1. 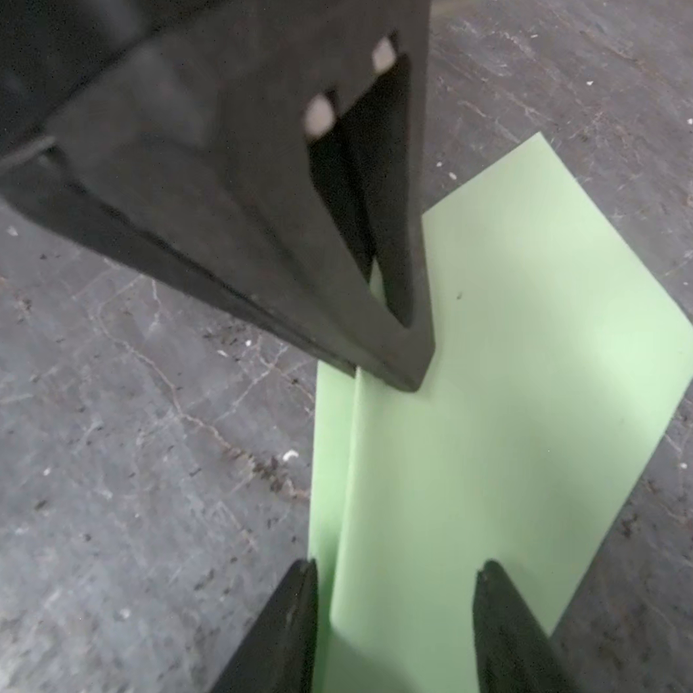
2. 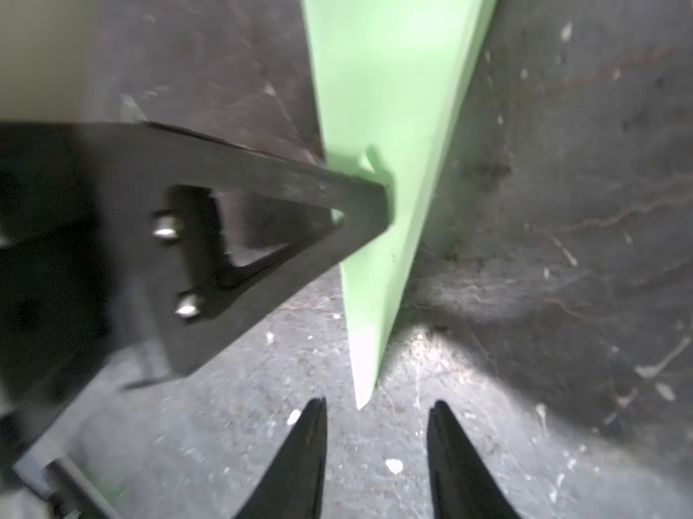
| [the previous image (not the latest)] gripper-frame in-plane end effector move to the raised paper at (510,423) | 0.035 m right and 0.003 m up |
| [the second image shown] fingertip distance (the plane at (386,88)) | 0.096 m |
